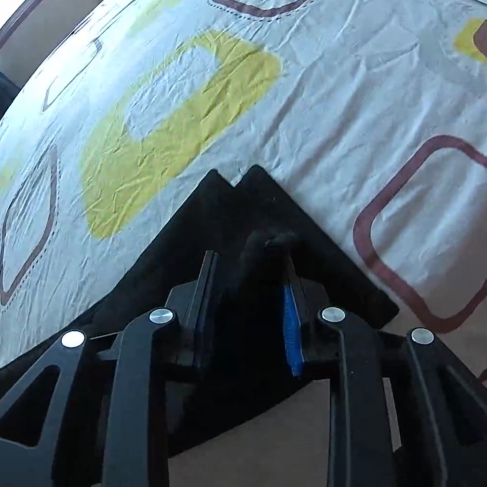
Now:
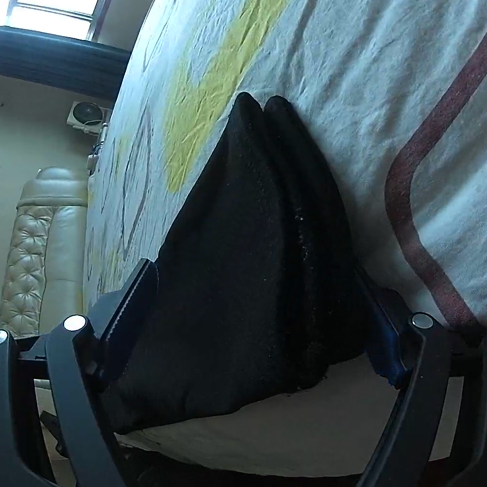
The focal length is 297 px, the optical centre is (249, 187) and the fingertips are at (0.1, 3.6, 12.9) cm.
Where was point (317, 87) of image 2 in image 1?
[295, 165]
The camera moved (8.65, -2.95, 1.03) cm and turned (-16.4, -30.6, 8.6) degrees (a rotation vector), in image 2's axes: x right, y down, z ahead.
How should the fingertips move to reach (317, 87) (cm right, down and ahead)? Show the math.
Same point in image 1: (295, 165)
Lens distortion: small
Without the rotation = (295, 165) rotated by (16.4, 30.6, -8.6) degrees = (493, 28)
Disparity in x = 493 - 317 = 176 px
Pixels from centre = 493 - 249 = 244 px
Depth = (focal length * move right - pixels from centre * move ahead) / disparity = (297 * 8.65 - 244 * 1.03) / 176 = (2569.05 - 251.32) / 176 = 2317.73 / 176 = 13.2 cm
Right of the camera ~ 3.2 cm
Down from the camera ~ -4.7 cm
From the fingertips = (right, down, depth) - fingertips = (3.2, -4.7, 13.2) - (0.1, 3.6, 12.9) = (3.1, -8.3, 0.3) cm
Would the fingertips close on that exact spot? no
